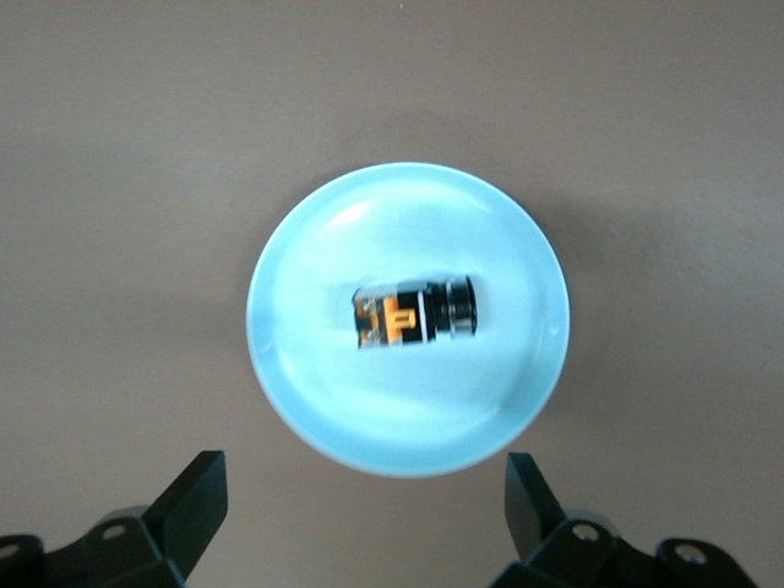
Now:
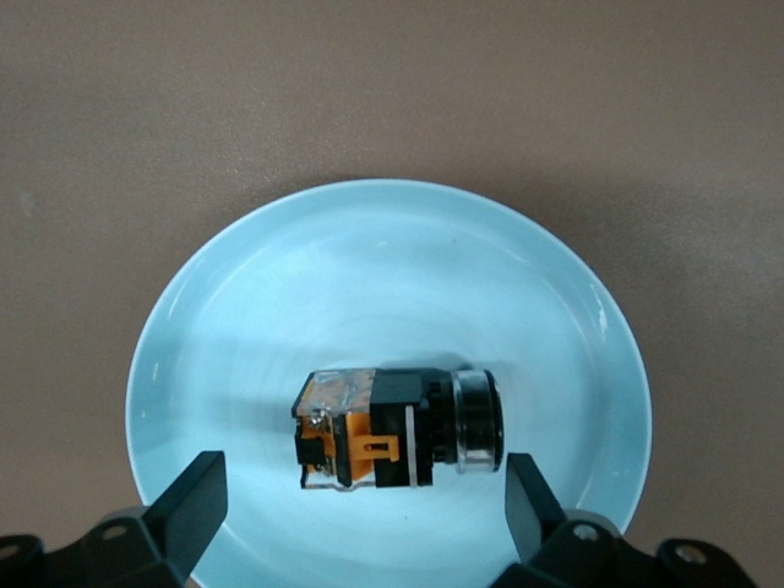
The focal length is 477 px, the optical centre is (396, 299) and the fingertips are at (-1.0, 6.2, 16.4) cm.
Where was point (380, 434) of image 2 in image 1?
[404, 309]
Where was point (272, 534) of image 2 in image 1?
[339, 380]
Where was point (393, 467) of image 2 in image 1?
[412, 331]
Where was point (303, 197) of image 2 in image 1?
[349, 177]
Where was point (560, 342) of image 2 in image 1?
[513, 262]
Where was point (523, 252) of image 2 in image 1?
[487, 205]
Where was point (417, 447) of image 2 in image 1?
[426, 317]
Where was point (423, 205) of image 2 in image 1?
[422, 178]
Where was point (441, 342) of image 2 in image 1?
[438, 264]
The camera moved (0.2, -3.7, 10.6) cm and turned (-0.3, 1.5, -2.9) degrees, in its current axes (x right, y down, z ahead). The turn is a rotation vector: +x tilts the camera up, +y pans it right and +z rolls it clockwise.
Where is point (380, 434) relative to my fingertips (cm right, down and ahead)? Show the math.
In image 1: (404, 309)
Lens distortion: small
Without the rotation = (404, 309) rotated by (0.3, -1.5, 2.9) degrees = (391, 307)
Shift in y = 307 - 434 = -127 px
Pixels from centre = 307 - 299 = 8 px
Depth = (focal length * move down - pixels from centre * move ahead) / shift = (477 * (-3.7) - 8 * 10.6) / (-127) = (-1764.9 - 84.8) / (-127) = -1849.7 / (-127) = 14.6 cm
Right of the camera = (x - centre x) * depth / focal length = (380 - 396) * 14.6 / 477 = -0.5 cm
Down from the camera = (y - centre y) * depth / focal length = (434 - 299) * 14.6 / 477 = 4.1 cm
Offset = (right, down, depth) - fingertips = (-0.5, 4.1, 14.6) - (-1.0, 6.2, 16.4) = (0.5, -2.1, -1.8) cm
Would the fingertips close on that exact spot? no
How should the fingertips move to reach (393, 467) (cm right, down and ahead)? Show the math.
In image 1: (412, 331)
Lens distortion: small
Without the rotation = (412, 331) rotated by (0.3, -1.5, 2.9) degrees = (398, 329)
Shift in y = 329 - 467 = -138 px
Pixels from centre = 329 - 299 = 30 px
Depth = (focal length * move down - pixels from centre * move ahead) / shift = (477 * (-3.7) - 30 * 10.6) / (-138) = (-1764.9 - 318) / (-138) = -2082.9 / (-138) = 15.1 cm
Right of the camera = (x - centre x) * depth / focal length = (393 - 396) * 15.1 / 477 = -0.1 cm
Down from the camera = (y - centre y) * depth / focal length = (467 - 299) * 15.1 / 477 = 5.3 cm
Offset = (right, down, depth) - fingertips = (-0.1, 5.3, 15.1) - (-1.0, 6.2, 16.4) = (0.9, -0.9, -1.3) cm
Would the fingertips close on that exact spot? yes
